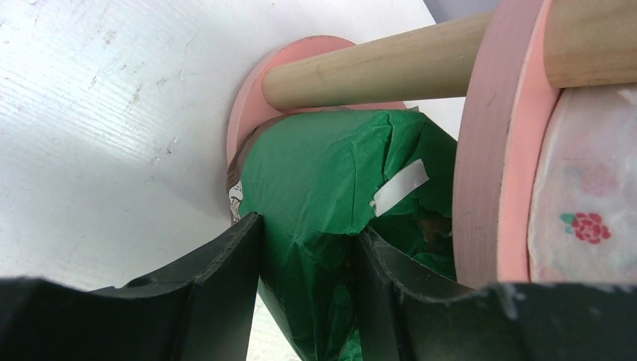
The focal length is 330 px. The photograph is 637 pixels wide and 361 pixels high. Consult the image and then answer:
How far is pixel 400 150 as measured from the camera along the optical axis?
12.2 centimetres

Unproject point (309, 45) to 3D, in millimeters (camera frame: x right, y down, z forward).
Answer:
(-5, -100, 233)

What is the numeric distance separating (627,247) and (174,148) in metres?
0.23

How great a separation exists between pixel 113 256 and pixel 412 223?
187mm

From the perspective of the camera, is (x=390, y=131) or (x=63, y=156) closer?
(x=390, y=131)

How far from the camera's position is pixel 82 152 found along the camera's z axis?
18.8 cm

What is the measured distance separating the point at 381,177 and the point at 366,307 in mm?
48

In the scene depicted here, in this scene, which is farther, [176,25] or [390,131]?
[176,25]

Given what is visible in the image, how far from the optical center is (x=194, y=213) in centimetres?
23.5

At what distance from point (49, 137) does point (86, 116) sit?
0.072 feet

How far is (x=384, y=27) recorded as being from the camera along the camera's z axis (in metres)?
0.33

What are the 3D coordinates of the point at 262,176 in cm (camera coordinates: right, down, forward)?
(-2.4, -0.4, 14.7)

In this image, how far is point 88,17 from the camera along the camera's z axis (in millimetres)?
181

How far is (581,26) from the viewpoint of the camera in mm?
91

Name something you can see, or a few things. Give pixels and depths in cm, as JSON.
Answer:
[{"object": "wooden post", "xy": [376, 68], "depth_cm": 14.8}, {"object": "green roll", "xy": [323, 173], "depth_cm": 11.3}]

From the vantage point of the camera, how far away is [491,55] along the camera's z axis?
0.10 metres

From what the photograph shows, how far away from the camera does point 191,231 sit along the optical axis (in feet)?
0.77

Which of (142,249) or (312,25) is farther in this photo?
(312,25)
